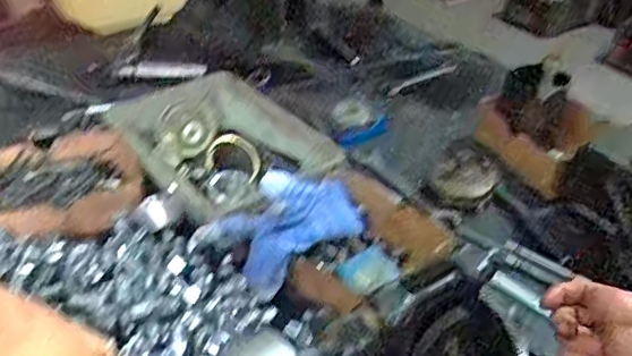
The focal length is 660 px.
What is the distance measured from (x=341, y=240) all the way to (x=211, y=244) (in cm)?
12.9

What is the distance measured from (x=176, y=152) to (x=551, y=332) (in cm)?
49.0

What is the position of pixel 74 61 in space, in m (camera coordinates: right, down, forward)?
(-0.367, -0.176, 1.001)

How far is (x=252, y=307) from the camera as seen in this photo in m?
0.604

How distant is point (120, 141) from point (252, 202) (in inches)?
7.38

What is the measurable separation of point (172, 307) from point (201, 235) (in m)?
0.083

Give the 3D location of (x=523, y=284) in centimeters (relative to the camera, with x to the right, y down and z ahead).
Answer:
(20.7, 10.6, 65.8)

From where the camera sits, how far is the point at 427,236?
717 mm

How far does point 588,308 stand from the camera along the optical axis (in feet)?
1.642

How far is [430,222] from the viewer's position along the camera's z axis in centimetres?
73.2

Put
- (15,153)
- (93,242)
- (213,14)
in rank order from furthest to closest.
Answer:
(213,14) > (15,153) > (93,242)

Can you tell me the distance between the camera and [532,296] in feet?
2.115

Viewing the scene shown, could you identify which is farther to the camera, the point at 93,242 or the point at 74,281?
the point at 93,242

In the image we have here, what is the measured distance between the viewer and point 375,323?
38.3 cm

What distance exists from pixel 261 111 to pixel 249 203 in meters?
0.183

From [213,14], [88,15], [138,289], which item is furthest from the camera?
[88,15]

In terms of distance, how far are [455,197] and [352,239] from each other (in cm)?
16.3

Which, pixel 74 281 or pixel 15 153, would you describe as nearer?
pixel 74 281

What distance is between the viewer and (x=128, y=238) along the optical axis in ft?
2.208

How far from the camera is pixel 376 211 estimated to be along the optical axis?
0.734 metres

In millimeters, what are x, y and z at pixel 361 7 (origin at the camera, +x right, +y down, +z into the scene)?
(70, -261, 1011)

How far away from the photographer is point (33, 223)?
2.132ft

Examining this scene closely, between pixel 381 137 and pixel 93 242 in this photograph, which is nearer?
pixel 93 242
